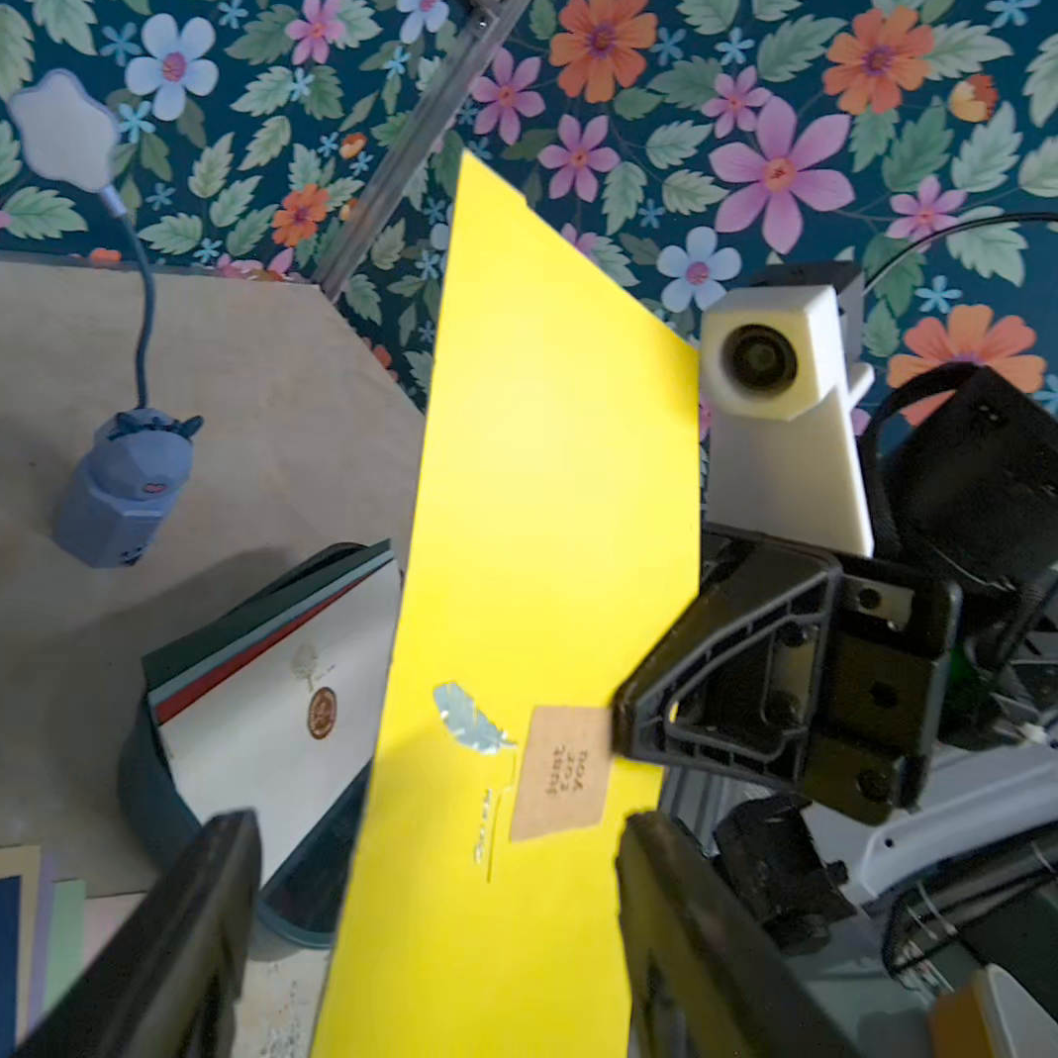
the small light-blue toy at (x=134, y=470) is the destination; in depth from the camera, the smooth yellow envelope at (x=555, y=507) goes farther
Which way the smooth yellow envelope at (x=555, y=507) moves to reach the small light-blue toy at (x=134, y=470), left or right in the image: left.
